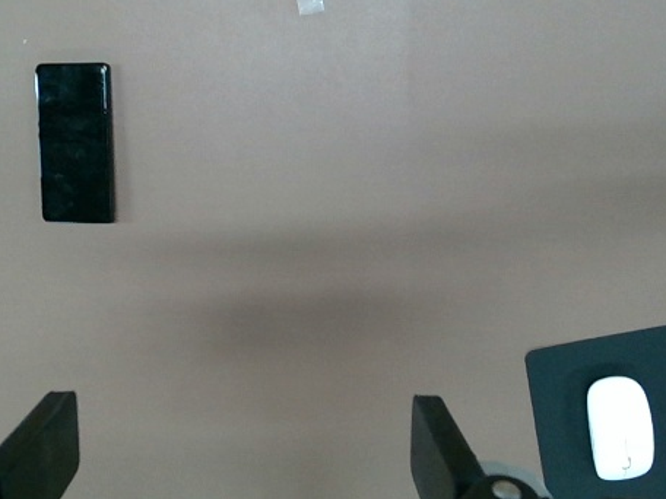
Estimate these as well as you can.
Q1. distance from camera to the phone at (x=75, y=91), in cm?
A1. 54.5 centimetres.

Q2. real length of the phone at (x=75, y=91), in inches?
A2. 6.1 inches.

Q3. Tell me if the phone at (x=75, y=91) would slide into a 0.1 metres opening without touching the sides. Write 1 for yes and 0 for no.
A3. 1

